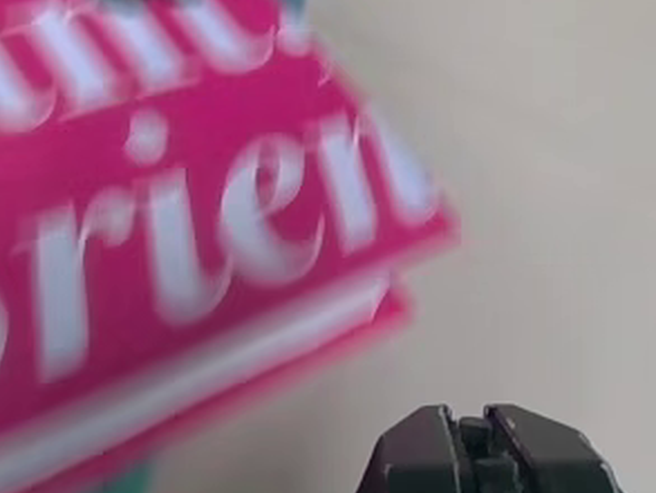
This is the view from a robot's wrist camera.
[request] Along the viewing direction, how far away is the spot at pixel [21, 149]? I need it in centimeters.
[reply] Roughly 13.5 cm from the viewpoint.
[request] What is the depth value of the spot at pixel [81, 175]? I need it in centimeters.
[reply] That's 13.5 cm.
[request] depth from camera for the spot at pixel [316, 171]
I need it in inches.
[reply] Approximately 5.9 in.
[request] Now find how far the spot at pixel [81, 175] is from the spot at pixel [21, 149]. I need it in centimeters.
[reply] Estimated: 1.0 cm.
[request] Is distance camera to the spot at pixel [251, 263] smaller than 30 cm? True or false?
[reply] true
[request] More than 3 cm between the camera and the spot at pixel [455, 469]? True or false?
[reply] true
